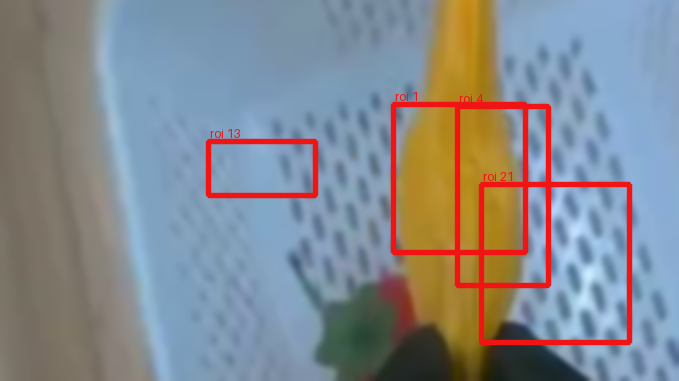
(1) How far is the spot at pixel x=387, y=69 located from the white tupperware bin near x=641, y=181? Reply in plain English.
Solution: approx 8.8 cm
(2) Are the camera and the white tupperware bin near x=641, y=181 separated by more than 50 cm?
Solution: Nope
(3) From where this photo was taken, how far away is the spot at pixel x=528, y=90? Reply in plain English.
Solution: 27.1 cm, roughly.
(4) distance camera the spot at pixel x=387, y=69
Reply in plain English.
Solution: Maybe 27.4 cm.
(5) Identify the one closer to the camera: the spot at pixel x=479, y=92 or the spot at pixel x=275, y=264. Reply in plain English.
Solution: That's the spot at pixel x=479, y=92.
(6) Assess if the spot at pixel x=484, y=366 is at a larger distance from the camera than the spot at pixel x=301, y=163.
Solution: Nope
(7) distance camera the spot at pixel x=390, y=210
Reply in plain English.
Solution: Maybe 26.8 cm.
